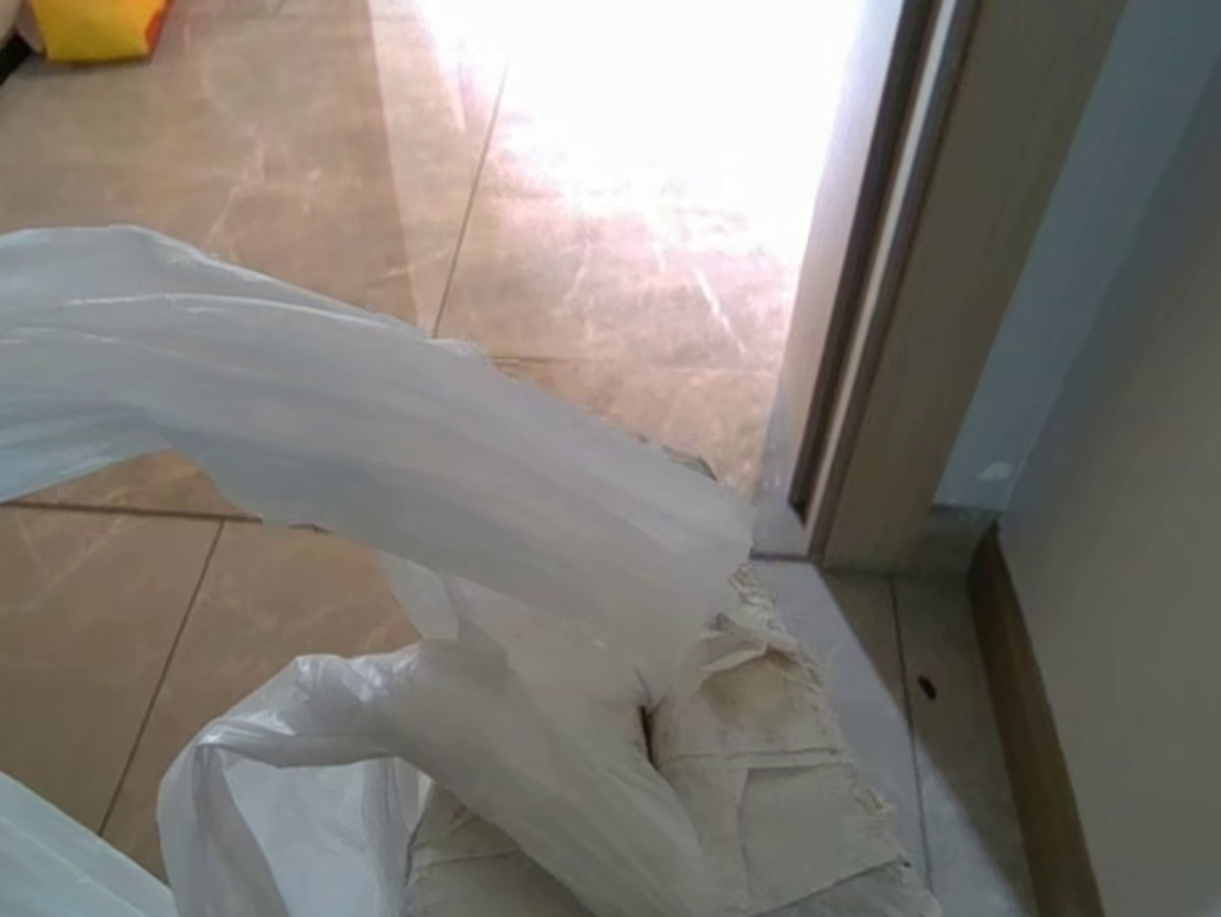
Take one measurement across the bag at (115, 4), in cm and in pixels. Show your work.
Physical size ~ 20.2 cm
Endpoints: (29, 4), (169, 4)
Size in pixels = 169 - 29 = 140 px
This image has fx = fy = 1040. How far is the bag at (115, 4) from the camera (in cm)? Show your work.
Distance = focal length * physical size / size in pixels = 1040 * 20.2 / 140 = 150.1 cm
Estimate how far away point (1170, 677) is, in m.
0.604
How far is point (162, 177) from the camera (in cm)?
139.7
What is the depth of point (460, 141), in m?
1.439
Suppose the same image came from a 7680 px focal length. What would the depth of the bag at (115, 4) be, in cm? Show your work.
Distance = focal length * physical size / size in pixels = 7680 * 20.2 / 140 = 1108.1 cm
